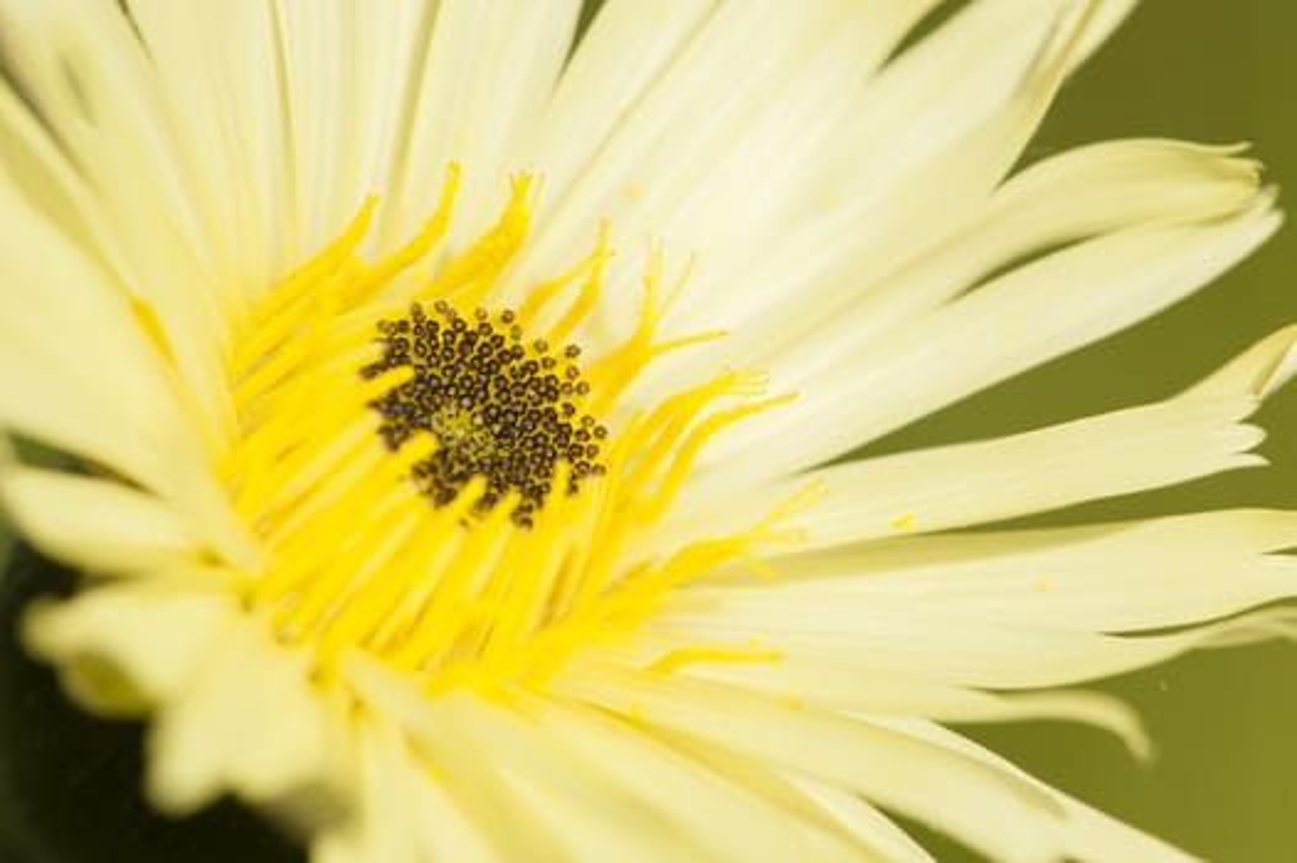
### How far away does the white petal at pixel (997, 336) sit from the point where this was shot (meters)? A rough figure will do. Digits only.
0.09

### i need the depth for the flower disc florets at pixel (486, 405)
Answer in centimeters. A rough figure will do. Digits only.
9

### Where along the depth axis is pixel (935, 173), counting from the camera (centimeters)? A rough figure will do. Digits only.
9

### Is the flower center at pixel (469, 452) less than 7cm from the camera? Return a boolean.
False

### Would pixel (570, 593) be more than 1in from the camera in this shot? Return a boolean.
True

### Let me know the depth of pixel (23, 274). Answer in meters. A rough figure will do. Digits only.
0.07

